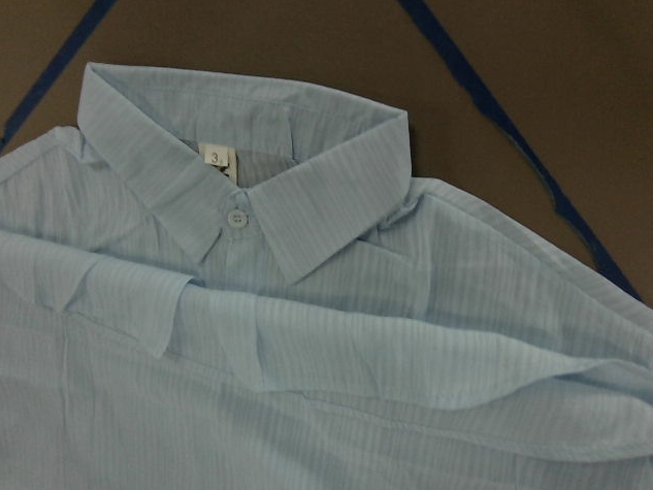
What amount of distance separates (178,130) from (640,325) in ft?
0.94

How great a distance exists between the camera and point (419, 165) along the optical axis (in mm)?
268

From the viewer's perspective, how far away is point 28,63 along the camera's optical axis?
311 mm

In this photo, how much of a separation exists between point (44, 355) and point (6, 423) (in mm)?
91

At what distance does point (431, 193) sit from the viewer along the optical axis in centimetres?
26.7

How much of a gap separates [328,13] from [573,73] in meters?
0.13

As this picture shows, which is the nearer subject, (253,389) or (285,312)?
(285,312)

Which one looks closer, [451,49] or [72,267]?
[451,49]

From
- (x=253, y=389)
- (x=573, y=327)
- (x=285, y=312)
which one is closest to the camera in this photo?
(x=573, y=327)

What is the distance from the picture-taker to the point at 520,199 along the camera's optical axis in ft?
0.85

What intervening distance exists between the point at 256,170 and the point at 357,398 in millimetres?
163

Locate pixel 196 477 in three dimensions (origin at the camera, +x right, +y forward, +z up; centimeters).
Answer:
(-10.0, 36.6, -17.8)

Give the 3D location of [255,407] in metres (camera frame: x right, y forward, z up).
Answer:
(-0.051, 0.341, -0.116)

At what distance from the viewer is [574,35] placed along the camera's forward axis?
231mm

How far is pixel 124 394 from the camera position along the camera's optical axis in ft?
1.19

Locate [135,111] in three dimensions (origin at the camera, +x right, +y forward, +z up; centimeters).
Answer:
(-11.9, 29.9, 8.3)

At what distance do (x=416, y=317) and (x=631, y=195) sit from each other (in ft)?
0.43

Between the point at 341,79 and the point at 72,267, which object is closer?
the point at 341,79

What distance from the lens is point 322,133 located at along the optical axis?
10.73 inches

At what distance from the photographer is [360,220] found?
0.28 meters

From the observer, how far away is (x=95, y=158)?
0.32 meters

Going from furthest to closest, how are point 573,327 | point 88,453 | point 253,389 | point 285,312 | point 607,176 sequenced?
1. point 88,453
2. point 253,389
3. point 285,312
4. point 573,327
5. point 607,176

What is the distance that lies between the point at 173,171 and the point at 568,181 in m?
0.23
